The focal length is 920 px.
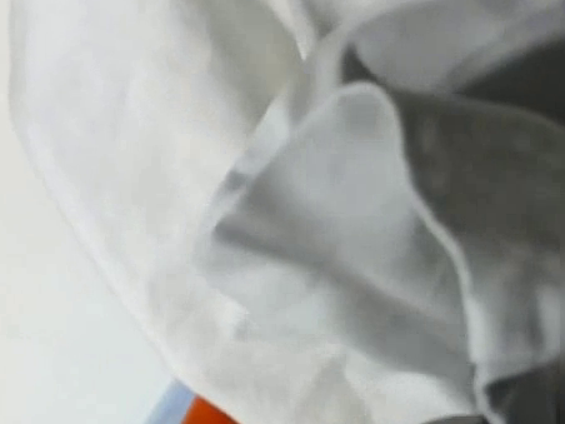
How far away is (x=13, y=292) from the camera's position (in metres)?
0.352

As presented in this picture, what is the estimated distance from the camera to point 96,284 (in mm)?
335

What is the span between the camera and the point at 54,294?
345 mm

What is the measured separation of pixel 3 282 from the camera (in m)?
0.351

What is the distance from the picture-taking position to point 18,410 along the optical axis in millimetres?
386

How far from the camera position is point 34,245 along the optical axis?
33.6 cm

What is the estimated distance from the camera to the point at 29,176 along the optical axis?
0.320 m
